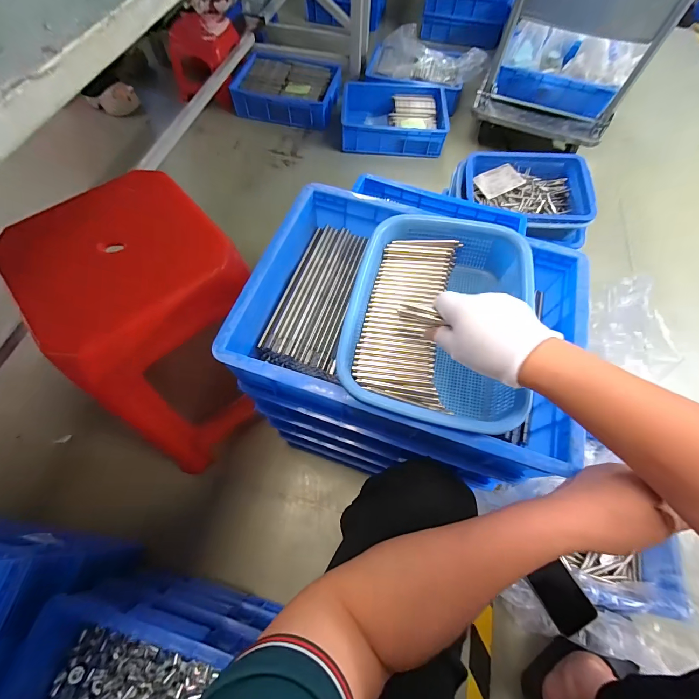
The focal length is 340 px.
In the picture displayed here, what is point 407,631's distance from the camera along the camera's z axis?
27.1 cm

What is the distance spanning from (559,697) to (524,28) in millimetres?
1687

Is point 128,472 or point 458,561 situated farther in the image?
point 128,472

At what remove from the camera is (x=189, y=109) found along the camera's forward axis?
1261 millimetres

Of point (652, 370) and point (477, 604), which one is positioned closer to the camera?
point (477, 604)

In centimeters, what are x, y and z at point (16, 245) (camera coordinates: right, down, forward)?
(-47.3, -14.7, 47.7)

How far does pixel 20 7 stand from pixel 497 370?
2.239 feet

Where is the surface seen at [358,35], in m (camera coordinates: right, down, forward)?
(0.037, -1.224, 1.309)

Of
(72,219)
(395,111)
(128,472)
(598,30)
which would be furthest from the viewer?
(395,111)

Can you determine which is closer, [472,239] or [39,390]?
[472,239]

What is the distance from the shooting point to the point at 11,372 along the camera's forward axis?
30.28 inches

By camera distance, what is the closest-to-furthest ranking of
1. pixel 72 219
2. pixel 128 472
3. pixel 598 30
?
1. pixel 72 219
2. pixel 128 472
3. pixel 598 30

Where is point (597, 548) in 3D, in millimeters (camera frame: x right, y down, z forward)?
(194, 156, 263)

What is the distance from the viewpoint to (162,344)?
0.490 meters

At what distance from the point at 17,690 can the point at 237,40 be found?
189.7cm

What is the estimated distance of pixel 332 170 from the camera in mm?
1326

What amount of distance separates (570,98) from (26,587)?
1.787 meters

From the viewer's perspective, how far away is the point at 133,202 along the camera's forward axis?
53.1cm

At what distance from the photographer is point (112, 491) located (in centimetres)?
76.2

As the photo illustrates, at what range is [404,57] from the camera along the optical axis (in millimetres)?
1400

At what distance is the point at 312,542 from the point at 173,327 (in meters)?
0.543

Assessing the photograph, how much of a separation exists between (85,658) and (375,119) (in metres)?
1.723

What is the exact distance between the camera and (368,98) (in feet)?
4.436
